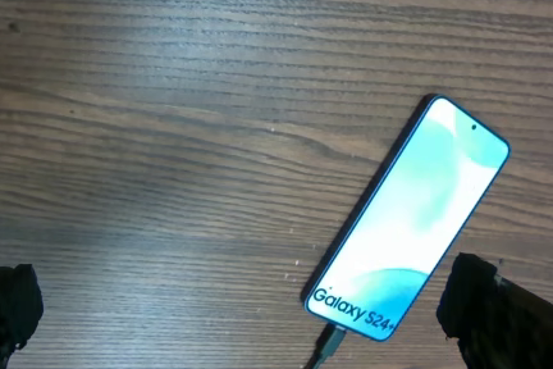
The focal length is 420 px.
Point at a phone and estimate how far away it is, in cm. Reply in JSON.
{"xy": [448, 155], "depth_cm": 25.6}
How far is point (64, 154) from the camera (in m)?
0.210
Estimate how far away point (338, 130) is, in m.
0.244
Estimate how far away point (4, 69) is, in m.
0.194
